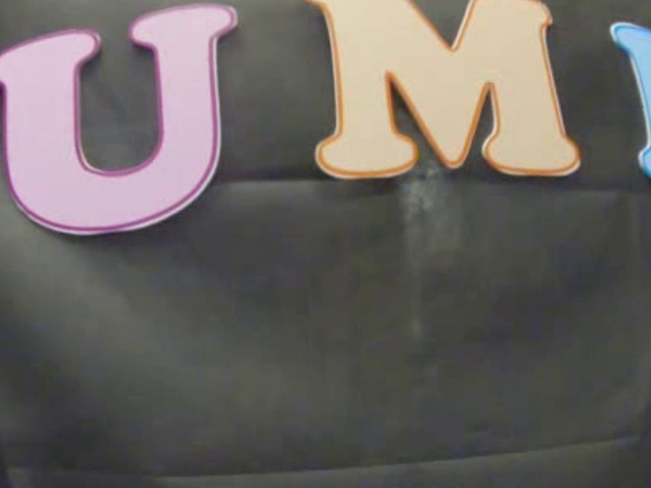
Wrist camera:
camera-to-spot at pixel [634, 13] distance	647 millimeters.
depth of the spot at pixel [364, 193]	574 millimeters.
the spot at pixel [567, 180] → the spot at pixel [634, 13] length	385 millimeters.
sensor-to-spot at pixel [55, 357] distance	533 millimeters.
